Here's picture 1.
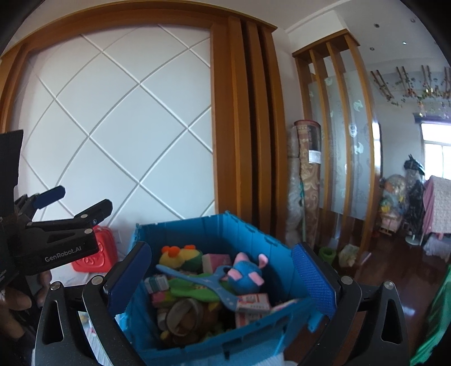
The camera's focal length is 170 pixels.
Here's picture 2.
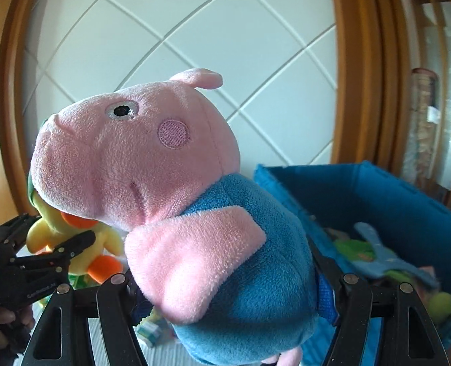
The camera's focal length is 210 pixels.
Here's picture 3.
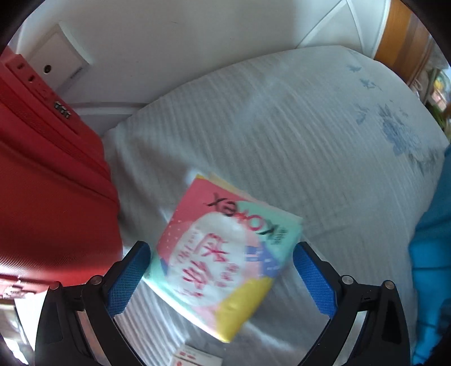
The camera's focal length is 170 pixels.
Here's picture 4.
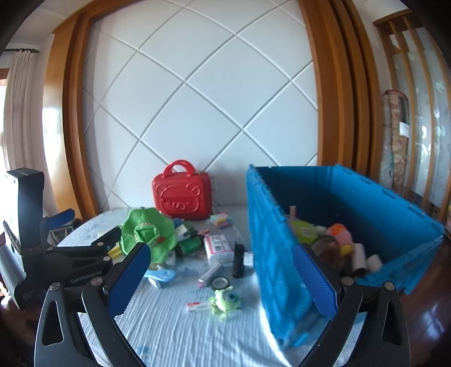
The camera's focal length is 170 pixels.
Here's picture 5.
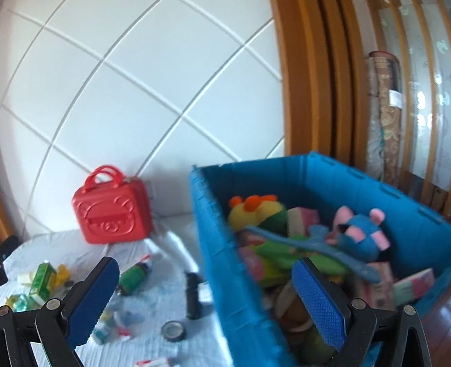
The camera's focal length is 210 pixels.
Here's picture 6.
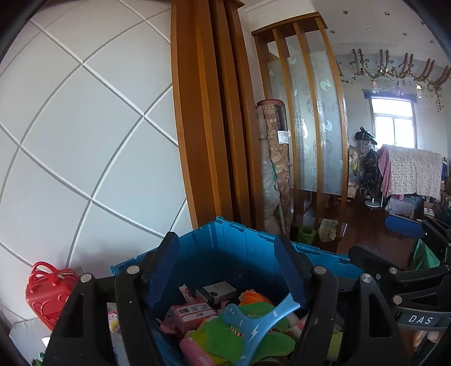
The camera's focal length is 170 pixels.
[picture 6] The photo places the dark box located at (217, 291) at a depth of 538 mm.
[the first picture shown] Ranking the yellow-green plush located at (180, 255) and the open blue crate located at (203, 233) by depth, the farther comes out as the open blue crate.
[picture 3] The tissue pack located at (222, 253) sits 83 mm from the camera.
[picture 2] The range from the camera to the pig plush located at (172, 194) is 86 mm.
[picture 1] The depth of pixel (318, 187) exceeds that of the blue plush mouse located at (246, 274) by 770 mm.
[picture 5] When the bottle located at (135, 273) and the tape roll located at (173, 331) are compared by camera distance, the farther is the bottle.
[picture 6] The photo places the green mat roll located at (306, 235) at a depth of 1203 mm.
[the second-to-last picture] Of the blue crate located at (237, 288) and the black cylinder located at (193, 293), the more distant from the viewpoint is the black cylinder.
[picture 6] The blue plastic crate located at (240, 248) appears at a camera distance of 526 mm.
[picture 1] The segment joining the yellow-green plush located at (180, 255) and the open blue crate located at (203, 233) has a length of 171 mm.
